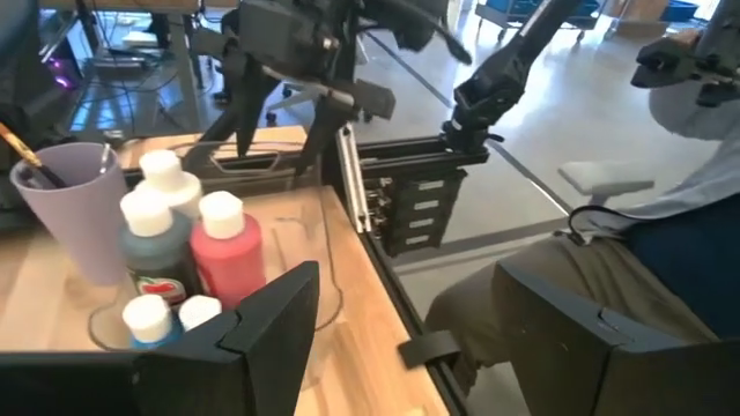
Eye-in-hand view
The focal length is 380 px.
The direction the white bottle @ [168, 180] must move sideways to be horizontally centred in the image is right.
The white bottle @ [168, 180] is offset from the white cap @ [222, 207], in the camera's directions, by 5.7 centimeters to the left, 2.1 centimeters up and 3.5 centimeters forward.
